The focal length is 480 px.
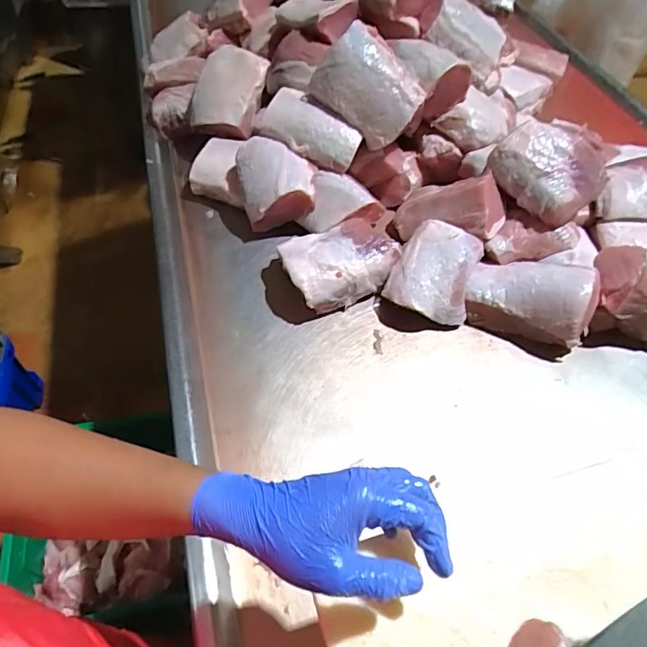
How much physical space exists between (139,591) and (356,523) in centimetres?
67.5

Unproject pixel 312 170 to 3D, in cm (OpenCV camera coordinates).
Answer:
(-1.8, -24.9, 78.9)

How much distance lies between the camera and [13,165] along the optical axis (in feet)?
6.632

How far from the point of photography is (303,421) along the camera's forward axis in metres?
0.636

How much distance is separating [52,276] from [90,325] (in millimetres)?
227

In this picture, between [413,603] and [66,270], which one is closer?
[413,603]

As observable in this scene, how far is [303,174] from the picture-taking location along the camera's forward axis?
77.7cm

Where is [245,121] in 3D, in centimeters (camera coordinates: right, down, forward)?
(-13.8, -35.5, 85.1)

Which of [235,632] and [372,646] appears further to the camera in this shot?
[235,632]

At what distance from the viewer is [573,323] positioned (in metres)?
0.663

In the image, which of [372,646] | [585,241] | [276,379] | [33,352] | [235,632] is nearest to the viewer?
[372,646]

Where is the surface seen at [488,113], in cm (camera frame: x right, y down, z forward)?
(29.1, -37.0, 85.0)

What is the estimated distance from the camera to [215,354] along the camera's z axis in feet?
2.210

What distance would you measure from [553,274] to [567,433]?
22.3cm

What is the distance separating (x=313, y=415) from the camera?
2.100ft

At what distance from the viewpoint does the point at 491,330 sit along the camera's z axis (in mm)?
722

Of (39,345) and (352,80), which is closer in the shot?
(352,80)

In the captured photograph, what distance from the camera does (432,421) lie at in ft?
2.095

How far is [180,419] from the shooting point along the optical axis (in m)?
0.585

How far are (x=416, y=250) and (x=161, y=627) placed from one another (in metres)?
0.681

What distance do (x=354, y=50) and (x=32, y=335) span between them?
1355 mm

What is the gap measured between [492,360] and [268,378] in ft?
1.061

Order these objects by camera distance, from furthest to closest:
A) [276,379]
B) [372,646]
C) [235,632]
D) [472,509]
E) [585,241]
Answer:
1. [585,241]
2. [276,379]
3. [472,509]
4. [235,632]
5. [372,646]
